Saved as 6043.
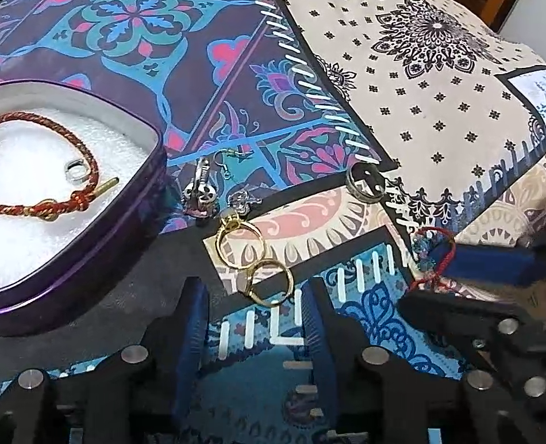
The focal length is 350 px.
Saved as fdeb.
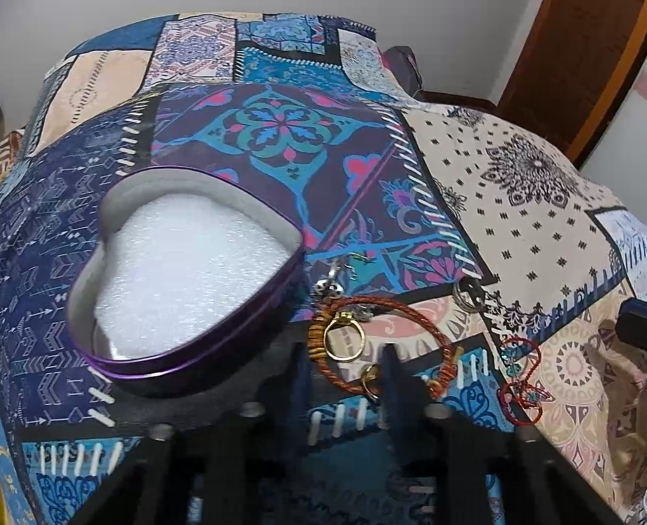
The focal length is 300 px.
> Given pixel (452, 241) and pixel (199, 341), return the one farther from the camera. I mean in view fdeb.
Of pixel (452, 241) and pixel (199, 341), the camera is farther from pixel (452, 241).
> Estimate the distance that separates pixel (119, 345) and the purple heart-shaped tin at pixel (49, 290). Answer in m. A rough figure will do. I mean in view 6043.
The estimated distance from the purple heart-shaped tin at pixel (49, 290) to pixel (119, 345) is 0.03 meters.
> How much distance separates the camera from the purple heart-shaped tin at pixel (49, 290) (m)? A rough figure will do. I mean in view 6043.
Seen from the camera, the purple heart-shaped tin at pixel (49, 290) lies at a depth of 0.09 meters.
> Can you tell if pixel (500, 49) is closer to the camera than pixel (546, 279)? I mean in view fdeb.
no
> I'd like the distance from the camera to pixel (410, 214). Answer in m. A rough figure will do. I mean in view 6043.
Along the camera's viewing axis, pixel (410, 214) is 0.17 meters out.
